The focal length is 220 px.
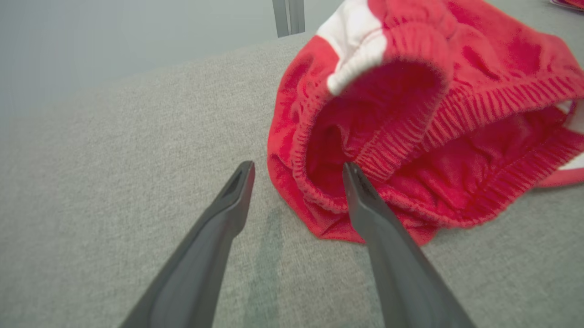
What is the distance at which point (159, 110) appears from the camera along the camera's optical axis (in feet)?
0.701

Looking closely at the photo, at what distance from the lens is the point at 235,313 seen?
104 mm

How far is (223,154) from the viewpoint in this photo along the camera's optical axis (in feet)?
0.544

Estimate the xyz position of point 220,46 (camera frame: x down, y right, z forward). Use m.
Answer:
(-0.288, -0.187, 0.578)

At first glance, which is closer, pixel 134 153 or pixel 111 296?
pixel 111 296

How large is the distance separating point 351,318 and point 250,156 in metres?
0.113

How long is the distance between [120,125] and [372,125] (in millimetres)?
226

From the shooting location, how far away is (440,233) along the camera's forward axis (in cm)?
11.8

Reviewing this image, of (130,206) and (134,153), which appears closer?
(130,206)

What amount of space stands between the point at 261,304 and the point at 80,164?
0.188m

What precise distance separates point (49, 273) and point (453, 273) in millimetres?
226

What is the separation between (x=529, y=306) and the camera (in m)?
0.095

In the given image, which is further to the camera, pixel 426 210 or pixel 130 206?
pixel 130 206

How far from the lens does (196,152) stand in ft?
0.558

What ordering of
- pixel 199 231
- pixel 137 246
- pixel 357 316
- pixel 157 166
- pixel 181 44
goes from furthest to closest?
pixel 181 44
pixel 157 166
pixel 137 246
pixel 357 316
pixel 199 231

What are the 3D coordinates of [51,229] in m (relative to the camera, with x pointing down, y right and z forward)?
(0.051, -0.164, 0.141)

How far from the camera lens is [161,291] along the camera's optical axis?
0.175ft

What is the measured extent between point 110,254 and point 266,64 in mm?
219

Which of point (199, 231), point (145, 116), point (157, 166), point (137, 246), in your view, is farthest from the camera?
point (145, 116)

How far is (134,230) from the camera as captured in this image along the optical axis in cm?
13.5

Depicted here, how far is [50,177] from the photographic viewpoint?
0.174 metres

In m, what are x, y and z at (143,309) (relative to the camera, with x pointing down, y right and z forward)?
(0.036, -0.035, 0.050)

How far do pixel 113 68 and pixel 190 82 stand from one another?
46.2 centimetres
